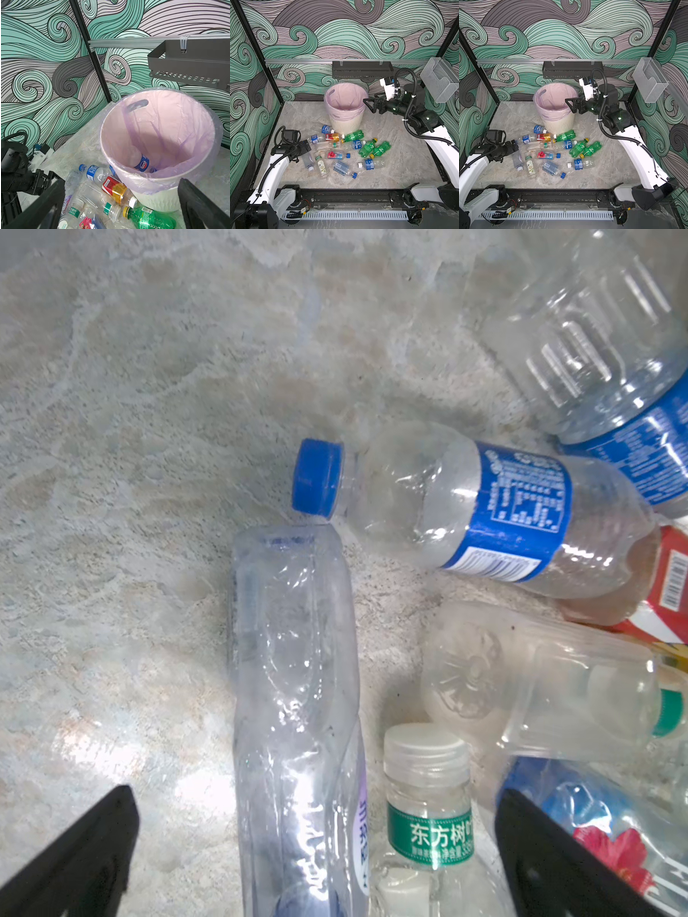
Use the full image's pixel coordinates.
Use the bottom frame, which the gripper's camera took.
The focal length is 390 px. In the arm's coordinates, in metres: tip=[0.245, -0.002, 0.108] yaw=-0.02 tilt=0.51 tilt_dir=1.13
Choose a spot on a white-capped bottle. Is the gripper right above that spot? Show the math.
White-capped bottle: pixel (429, 796)
Spot straight below the gripper: (280, 727)
Error right in the image ≈ 0.071 m
Error up in the image ≈ -0.042 m
Image right, in the arm's axes = (cos(yaw), sin(yaw)) = (cos(-0.02), sin(-0.02)) = (1.000, -0.020)
Image up, in the arm's axes = (-sin(yaw), cos(yaw)) = (0.020, 1.000)
Move = error right × image right + error up × image up = 0.071 × (1.000, -0.020) + (-0.042) × (0.020, 1.000) = (0.070, -0.043) m
Target = tip + move = (0.245, -0.002) + (0.070, -0.043) = (0.315, -0.045) m
Length of the move = √(0.070² + (-0.043)²) = 0.082 m
Lined up (within 0.02 m)? 0.082 ≥ 0.02, so no
